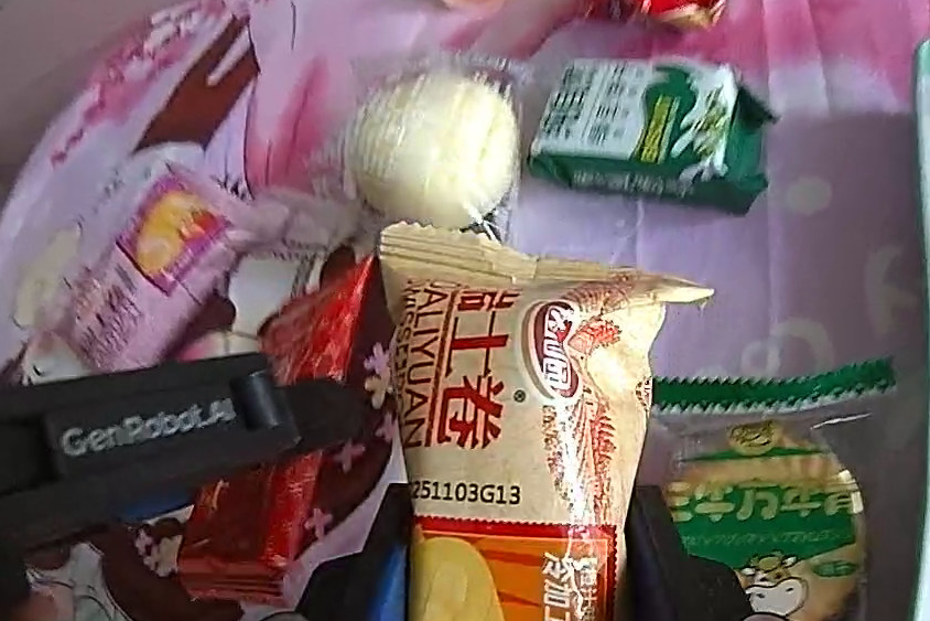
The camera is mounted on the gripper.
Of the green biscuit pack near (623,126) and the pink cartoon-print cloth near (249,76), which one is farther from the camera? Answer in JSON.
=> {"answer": "pink cartoon-print cloth"}
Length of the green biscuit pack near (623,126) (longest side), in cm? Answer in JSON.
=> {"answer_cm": 7.1}
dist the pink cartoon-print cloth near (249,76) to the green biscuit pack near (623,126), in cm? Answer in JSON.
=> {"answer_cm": 22.8}
